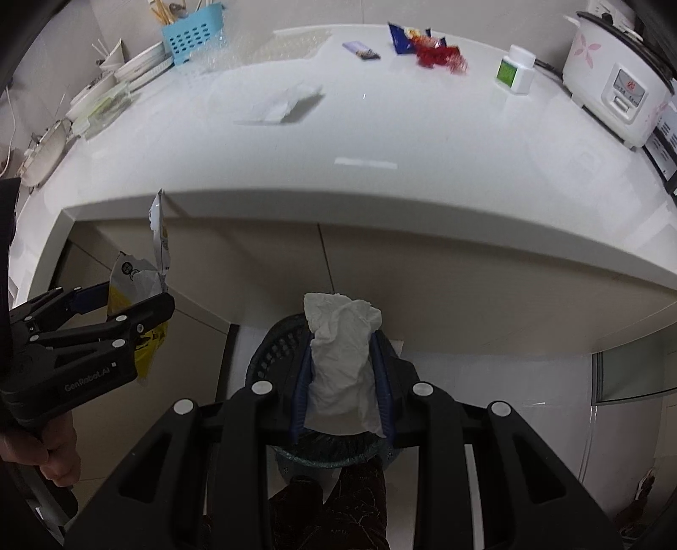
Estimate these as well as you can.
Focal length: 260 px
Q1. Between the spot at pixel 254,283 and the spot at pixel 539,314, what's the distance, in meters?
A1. Roughly 0.481 metres.

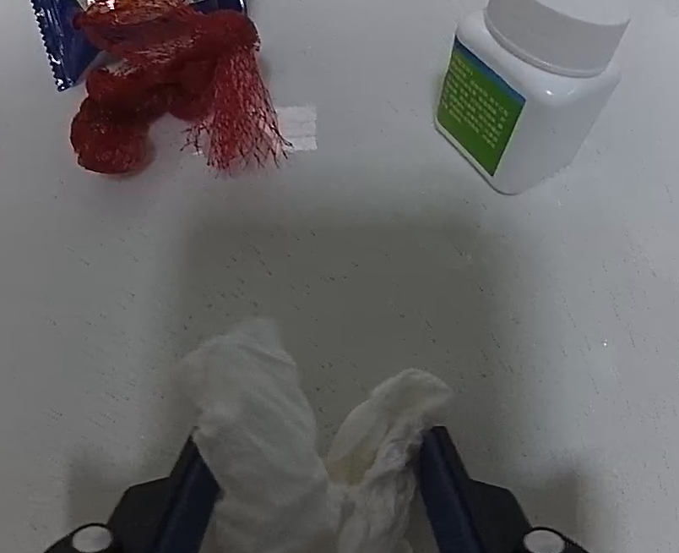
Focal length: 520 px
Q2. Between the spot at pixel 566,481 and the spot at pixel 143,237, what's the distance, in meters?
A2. Roughly 0.141 metres.

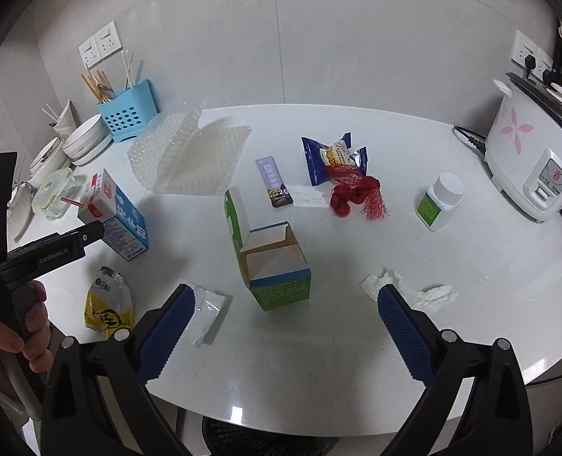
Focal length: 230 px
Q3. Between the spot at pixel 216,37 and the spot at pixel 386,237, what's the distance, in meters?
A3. Roughly 0.480 metres.

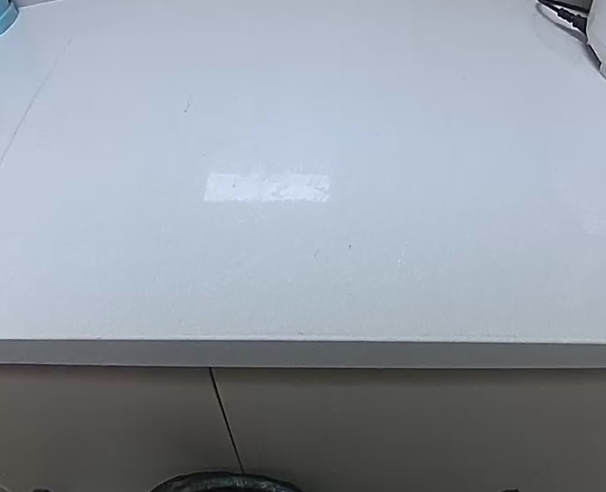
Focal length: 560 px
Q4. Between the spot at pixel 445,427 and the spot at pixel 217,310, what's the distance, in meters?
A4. Roughly 0.272 metres.

